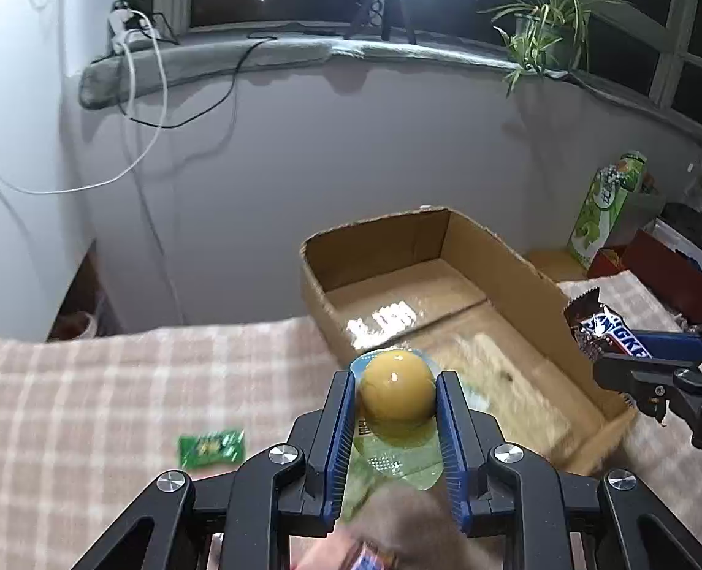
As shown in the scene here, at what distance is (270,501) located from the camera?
0.064m

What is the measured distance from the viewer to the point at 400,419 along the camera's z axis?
106 millimetres

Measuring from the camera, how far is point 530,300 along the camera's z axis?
0.298 meters

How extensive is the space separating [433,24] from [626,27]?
3.288 ft

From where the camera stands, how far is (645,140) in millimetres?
688

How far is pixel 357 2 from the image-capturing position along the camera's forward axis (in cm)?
104.2

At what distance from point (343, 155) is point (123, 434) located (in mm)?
543

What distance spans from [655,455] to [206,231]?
73.0 centimetres

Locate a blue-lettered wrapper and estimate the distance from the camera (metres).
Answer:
[606, 335], 0.159 metres

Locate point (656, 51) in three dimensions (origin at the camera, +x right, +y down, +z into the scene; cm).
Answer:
(153.2, -124.0, 118.2)

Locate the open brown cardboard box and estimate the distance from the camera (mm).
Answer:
[526,271], 297 mm

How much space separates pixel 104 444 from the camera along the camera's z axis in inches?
8.30

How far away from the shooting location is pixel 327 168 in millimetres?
635

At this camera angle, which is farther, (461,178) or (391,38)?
(461,178)

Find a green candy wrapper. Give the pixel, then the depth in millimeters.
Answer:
(212,447), 220 millimeters

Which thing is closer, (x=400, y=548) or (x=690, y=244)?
(x=400, y=548)

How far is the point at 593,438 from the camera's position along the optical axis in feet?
0.724

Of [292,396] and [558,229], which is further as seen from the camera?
[558,229]

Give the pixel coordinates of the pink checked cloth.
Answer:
[65, 399]

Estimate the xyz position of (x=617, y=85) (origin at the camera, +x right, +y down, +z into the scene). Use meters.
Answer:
(1.270, -0.997, 1.311)

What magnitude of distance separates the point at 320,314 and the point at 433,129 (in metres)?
0.483
